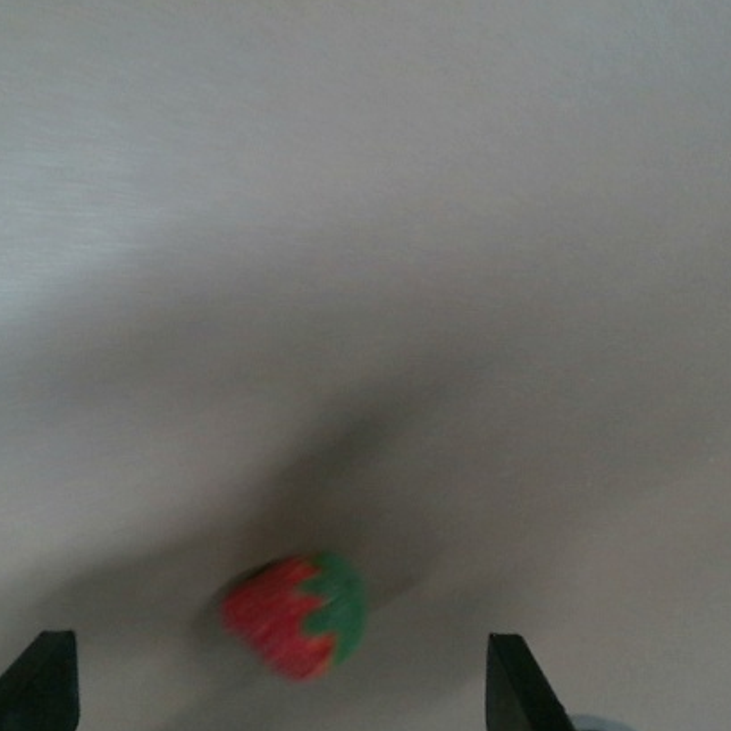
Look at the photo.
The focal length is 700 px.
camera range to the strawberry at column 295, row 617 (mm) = 171
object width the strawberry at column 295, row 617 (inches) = 1.3
